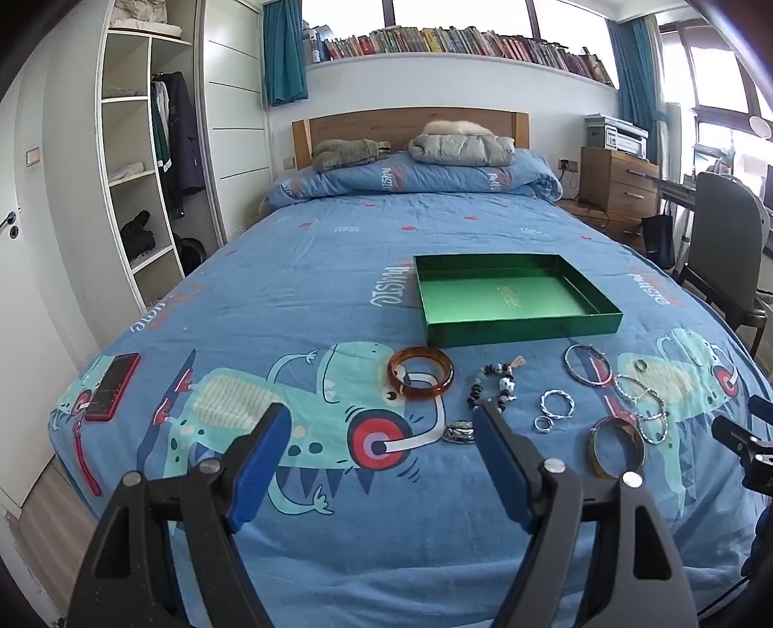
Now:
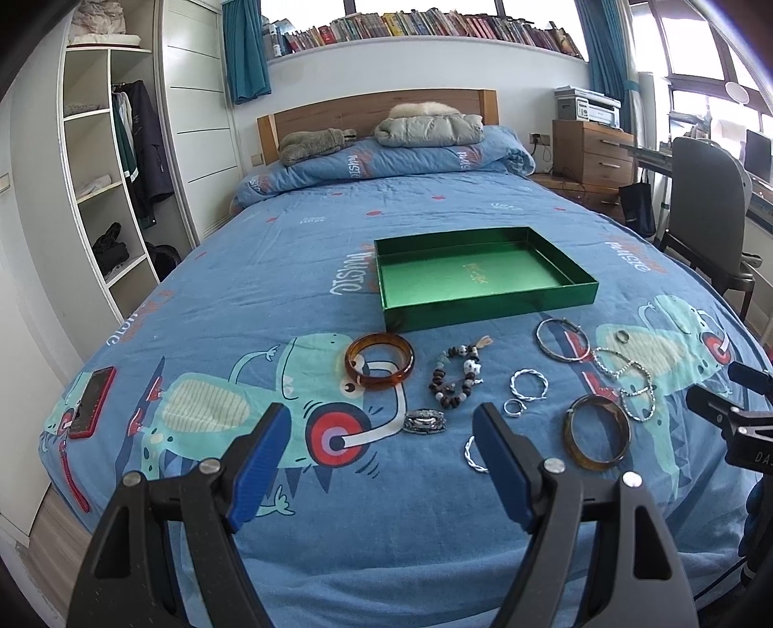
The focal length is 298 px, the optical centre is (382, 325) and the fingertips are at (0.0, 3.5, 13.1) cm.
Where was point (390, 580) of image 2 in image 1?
[427, 579]
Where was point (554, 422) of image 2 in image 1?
[579, 439]
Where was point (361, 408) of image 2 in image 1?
[402, 416]
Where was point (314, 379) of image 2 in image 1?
[357, 385]
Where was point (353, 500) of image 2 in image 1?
[393, 502]
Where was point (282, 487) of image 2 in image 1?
[322, 487]
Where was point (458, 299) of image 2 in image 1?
[494, 320]
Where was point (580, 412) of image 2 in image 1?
[602, 432]
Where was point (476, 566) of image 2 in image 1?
[506, 567]
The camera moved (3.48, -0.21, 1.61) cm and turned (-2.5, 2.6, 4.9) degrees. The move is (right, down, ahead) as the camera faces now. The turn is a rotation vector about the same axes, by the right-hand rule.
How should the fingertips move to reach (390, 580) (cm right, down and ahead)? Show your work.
Match in image 1: (427, 579)
Lens distortion: too large to triangulate
Depth by eye: about 14.7 cm
Right of the camera: about 0.5 cm
Down from the camera: about 17.4 cm
From the fingertips = (right, down, depth) - fingertips = (0.5, 17.4, 14.7) - (0.0, 3.5, 13.1) = (0.5, 13.9, 1.6) cm
If I closed now, would that point be between the fingertips? no
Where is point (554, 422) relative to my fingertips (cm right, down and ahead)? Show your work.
Match in image 1: (579, 439)
Lens distortion: too large to triangulate
Depth by eye: about 22.7 cm
Right of the camera: about 15.6 cm
Down from the camera: about 8.8 cm
From the fingertips = (right, down, depth) - fingertips = (15.6, 8.8, 22.7) - (0.0, 3.5, 13.1) = (15.6, 5.3, 9.6) cm
If I closed now, would that point be between the fingertips? no
